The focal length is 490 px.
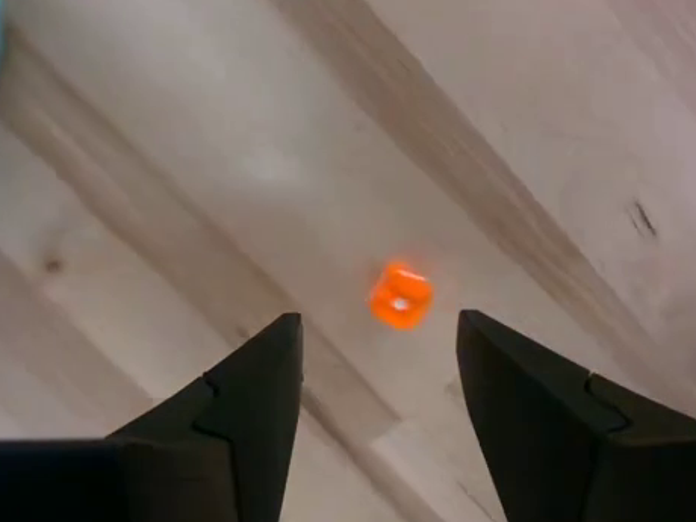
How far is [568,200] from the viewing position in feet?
0.47

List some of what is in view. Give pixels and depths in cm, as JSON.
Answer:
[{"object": "tiny orange die", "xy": [398, 295], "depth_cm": 14.8}]

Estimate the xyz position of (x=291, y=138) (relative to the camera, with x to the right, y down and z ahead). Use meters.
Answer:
(-0.017, -0.036, 0.143)

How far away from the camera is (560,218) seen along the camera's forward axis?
0.14m

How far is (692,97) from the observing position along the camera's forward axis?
0.439 feet

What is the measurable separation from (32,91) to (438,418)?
0.526 ft

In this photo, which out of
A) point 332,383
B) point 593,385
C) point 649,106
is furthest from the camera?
point 332,383

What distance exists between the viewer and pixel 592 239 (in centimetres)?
14.5

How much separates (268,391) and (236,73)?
99mm

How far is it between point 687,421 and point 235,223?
0.12 meters

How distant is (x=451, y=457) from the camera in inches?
6.50

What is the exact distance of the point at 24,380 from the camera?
168 millimetres

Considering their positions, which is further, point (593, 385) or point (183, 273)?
point (183, 273)

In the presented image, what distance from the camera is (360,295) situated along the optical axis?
0.503 feet

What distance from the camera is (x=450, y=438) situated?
0.536 ft

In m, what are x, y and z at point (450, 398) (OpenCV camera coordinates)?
(0.033, 0.044, 0.160)

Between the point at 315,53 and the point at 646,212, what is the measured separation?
105mm

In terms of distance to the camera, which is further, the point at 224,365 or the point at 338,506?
the point at 338,506
